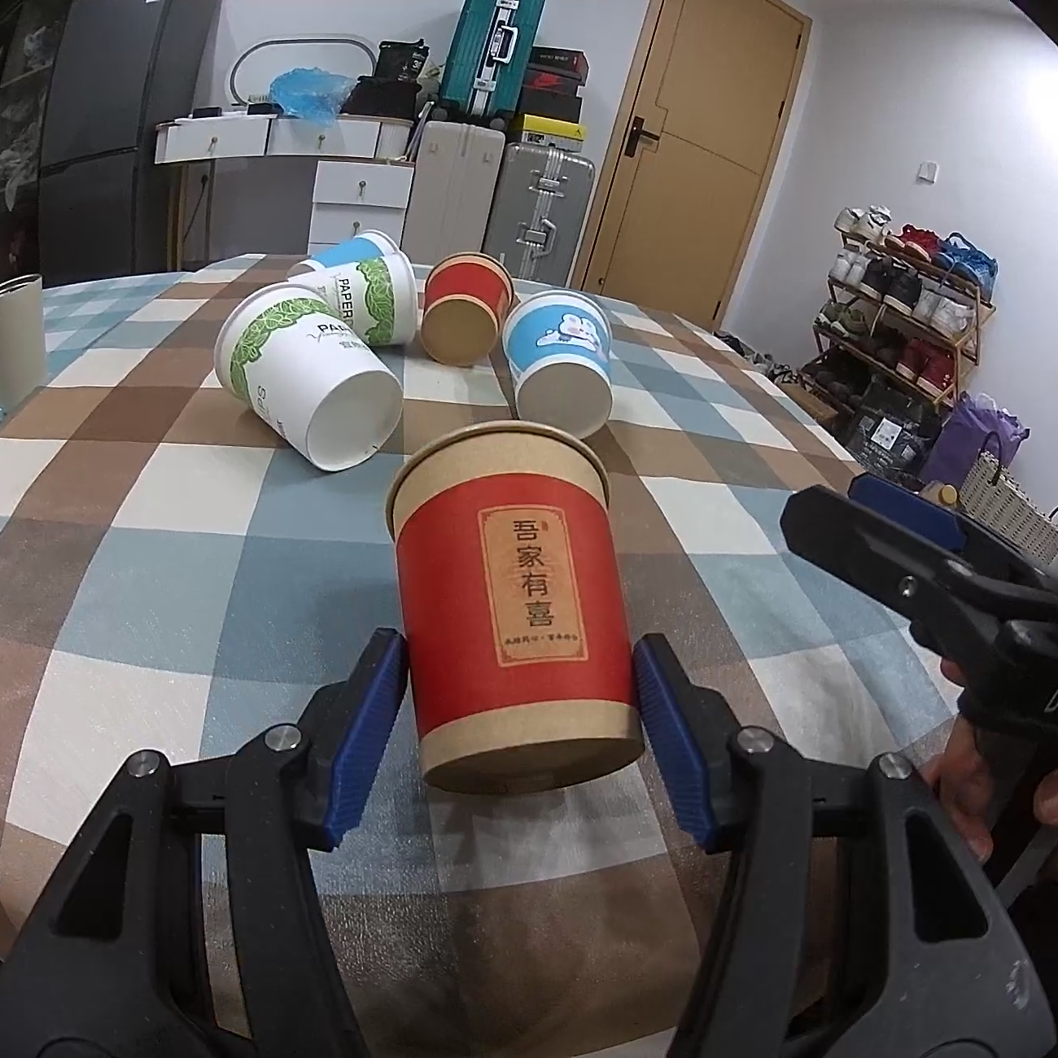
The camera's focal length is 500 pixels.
(1) Before I do anything, I need to know how wide the red cup located at (498, 516) is. Reply in plain English.
Solution: Looks like 5.4cm.
